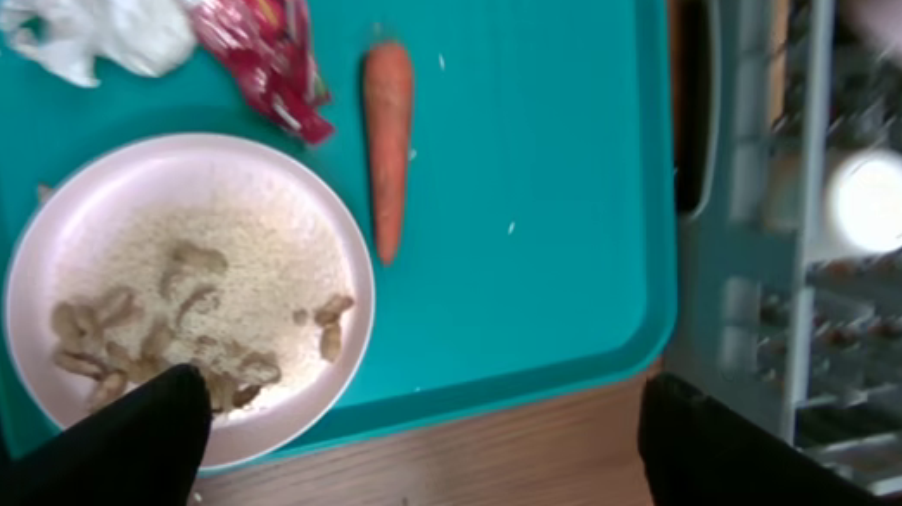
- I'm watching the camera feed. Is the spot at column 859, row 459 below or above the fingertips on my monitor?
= below
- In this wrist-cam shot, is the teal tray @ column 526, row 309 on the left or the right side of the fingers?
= right
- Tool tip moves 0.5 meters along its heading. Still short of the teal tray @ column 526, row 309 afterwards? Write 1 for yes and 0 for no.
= 0
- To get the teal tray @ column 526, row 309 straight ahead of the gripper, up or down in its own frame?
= down
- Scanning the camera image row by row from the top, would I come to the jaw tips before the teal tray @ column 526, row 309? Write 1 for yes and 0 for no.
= 0
